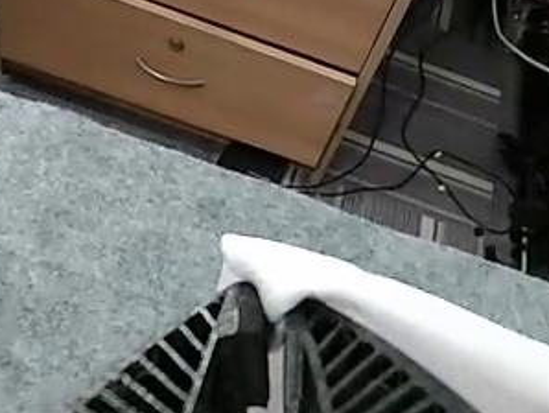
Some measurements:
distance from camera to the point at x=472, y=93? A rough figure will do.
146cm.
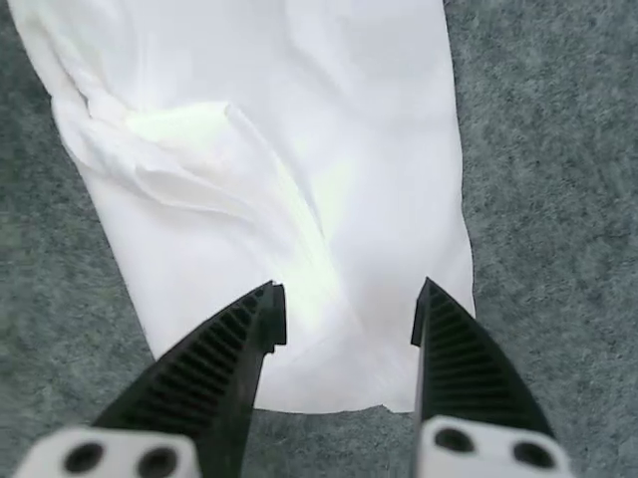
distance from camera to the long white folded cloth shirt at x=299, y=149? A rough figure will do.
17cm.
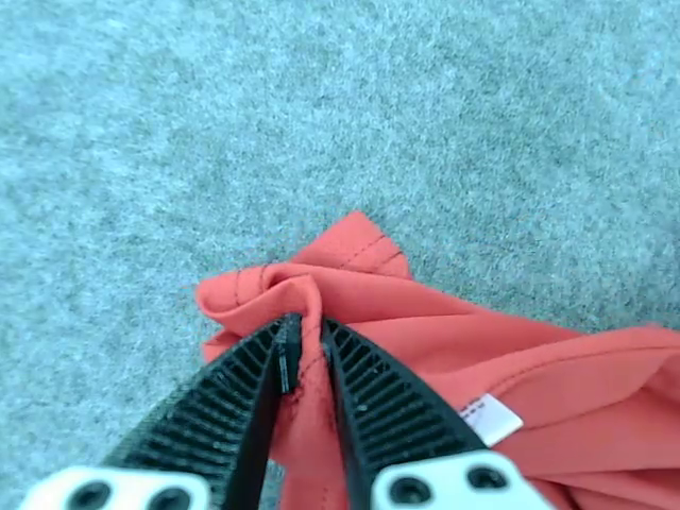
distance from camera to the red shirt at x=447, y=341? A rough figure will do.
13cm.
